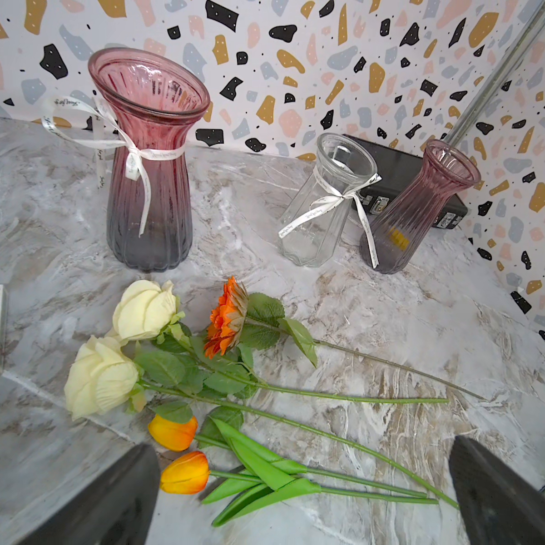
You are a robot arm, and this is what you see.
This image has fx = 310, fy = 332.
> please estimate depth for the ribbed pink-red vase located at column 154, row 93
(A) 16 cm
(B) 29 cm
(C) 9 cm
(B)
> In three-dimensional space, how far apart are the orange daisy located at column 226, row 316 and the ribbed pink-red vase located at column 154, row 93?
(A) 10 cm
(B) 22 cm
(B)
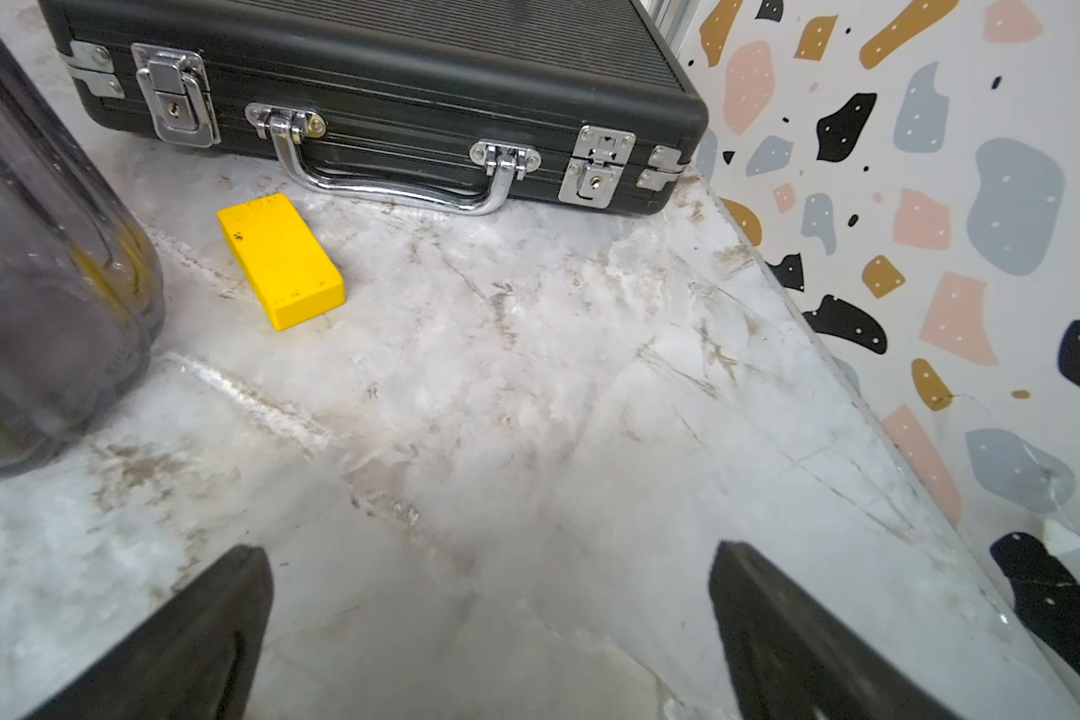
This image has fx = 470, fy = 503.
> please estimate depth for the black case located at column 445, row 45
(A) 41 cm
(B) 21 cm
(B)
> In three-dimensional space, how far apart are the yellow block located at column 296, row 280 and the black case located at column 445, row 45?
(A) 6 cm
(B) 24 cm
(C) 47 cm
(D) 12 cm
(D)
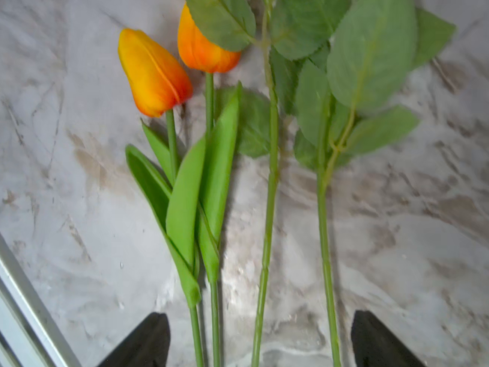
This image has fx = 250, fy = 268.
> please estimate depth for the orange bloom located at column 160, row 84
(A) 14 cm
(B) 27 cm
(A)
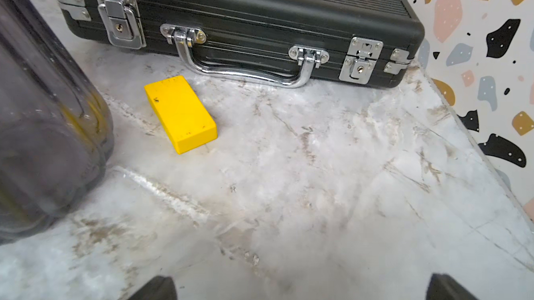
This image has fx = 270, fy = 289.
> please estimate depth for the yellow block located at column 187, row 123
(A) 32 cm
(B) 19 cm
(B)
